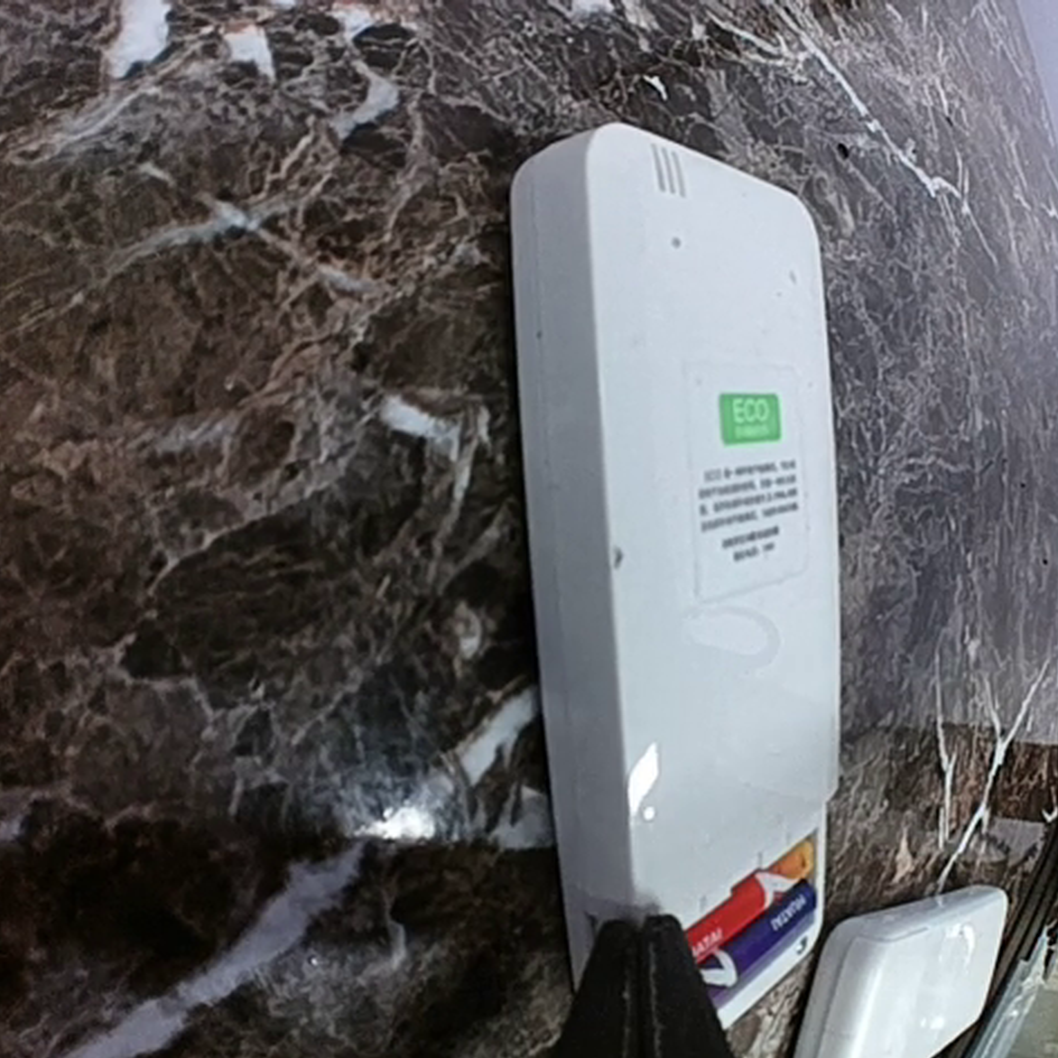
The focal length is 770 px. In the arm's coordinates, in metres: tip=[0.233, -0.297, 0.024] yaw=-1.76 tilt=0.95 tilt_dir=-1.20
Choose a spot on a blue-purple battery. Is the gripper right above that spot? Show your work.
Blue-purple battery: at (785, 920)
Where the gripper would land: (566, 918)
Offset right in the image ≈ 0.037 m
Offset up in the image ≈ -0.011 m
Image right, in the arm's axes = (cos(yaw), sin(yaw)) = (cos(-1.76), sin(-1.76)) = (-0.188, -0.982)
Image up, in the arm's axes = (-sin(yaw), cos(yaw)) = (0.982, -0.188)
Move = offset right × image right + offset up × image up = 0.037 × (-0.188, -0.982) + (-0.011) × (0.982, -0.188) = (-0.018, -0.034) m
Goal = tip + move = (0.233, -0.297) + (-0.018, -0.034) = (0.215, -0.331) m
Length of the move = √((-0.018)² + (-0.034)²) = 0.038 m
Lined up (within 0.02 m)? 0.038 ≥ 0.02, so no
